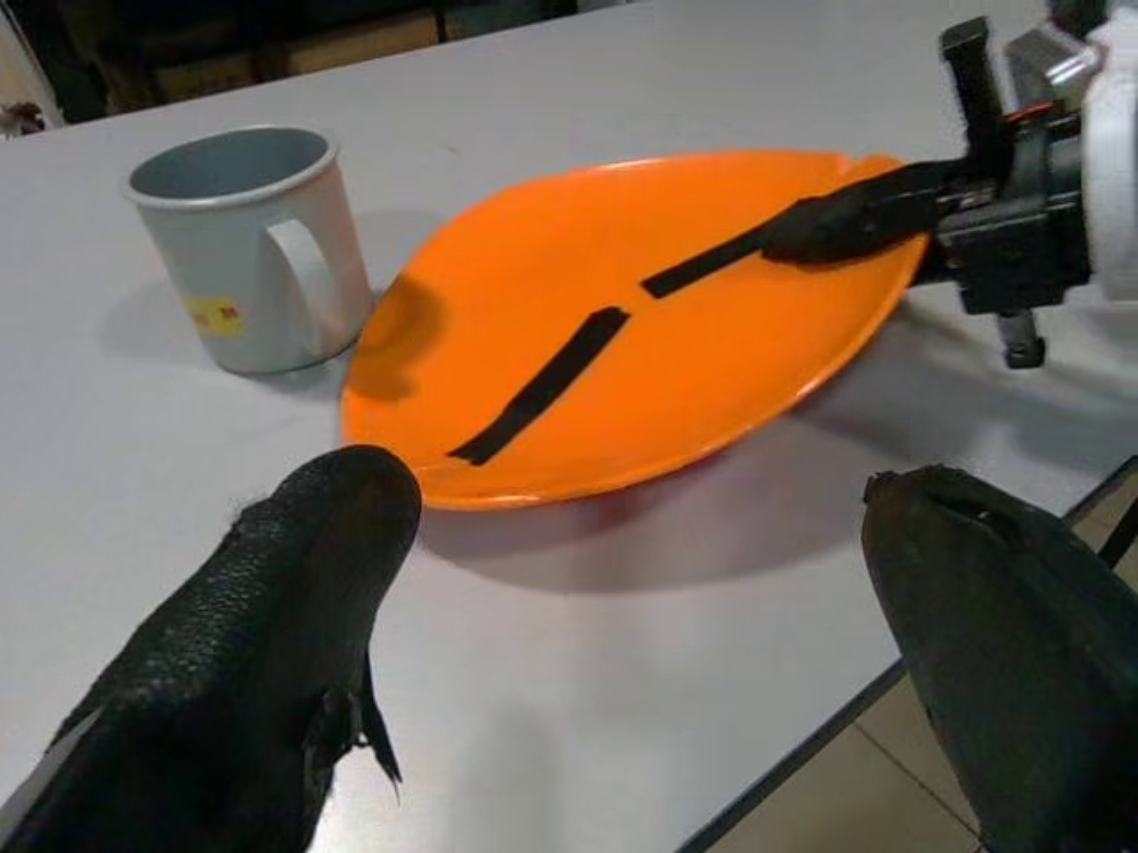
- The mug width? (in mm) No need to be exact.
- about 72 mm
